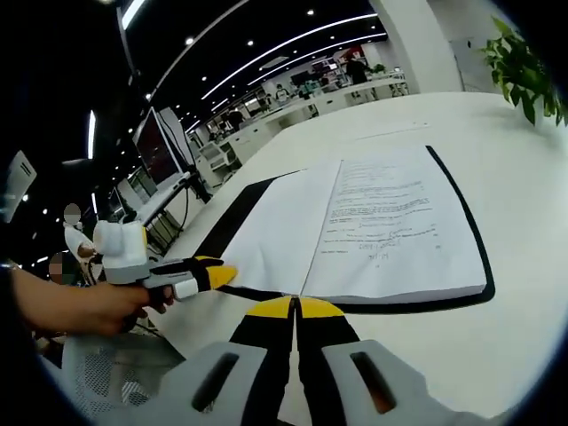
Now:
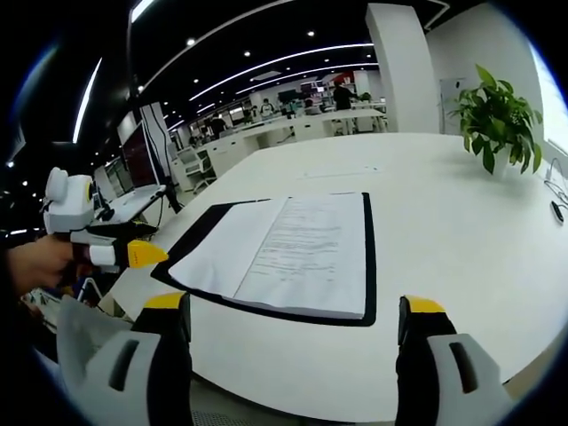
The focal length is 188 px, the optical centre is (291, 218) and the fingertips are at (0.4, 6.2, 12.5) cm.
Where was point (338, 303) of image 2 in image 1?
[455, 277]
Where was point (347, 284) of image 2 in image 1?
[458, 248]
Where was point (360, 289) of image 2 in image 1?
[475, 253]
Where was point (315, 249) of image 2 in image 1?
[402, 211]
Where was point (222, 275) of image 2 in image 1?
[278, 264]
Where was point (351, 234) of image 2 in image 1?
[437, 188]
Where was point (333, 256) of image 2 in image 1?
[428, 216]
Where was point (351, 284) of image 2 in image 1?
[463, 247]
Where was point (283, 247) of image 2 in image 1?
[358, 213]
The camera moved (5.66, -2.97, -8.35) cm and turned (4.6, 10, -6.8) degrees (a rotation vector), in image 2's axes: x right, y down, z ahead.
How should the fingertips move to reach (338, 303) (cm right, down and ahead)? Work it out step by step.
Same point in image 1: (455, 277)
Lens distortion: too large to triangulate
Depth by eye ≈ 20.7 cm
Right of the camera ≈ 5.8 cm
Down from the camera ≈ 10.5 cm
Offset = (right, down, depth) - fingertips = (5.8, 10.5, 20.7) - (0.4, 6.2, 12.5) = (5.4, 4.3, 8.2) cm
Is that point where the fingertips would close? no
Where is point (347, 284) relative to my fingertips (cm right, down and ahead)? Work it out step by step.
Same point in image 1: (458, 248)
Lens distortion: too large to triangulate
Depth by eye ≈ 22.8 cm
Right of the camera ≈ 7.4 cm
Down from the camera ≈ 8.7 cm
Offset = (right, down, depth) - fingertips = (7.4, 8.7, 22.8) - (0.4, 6.2, 12.5) = (7.0, 2.5, 10.3) cm
Is that point where the fingertips would close? no
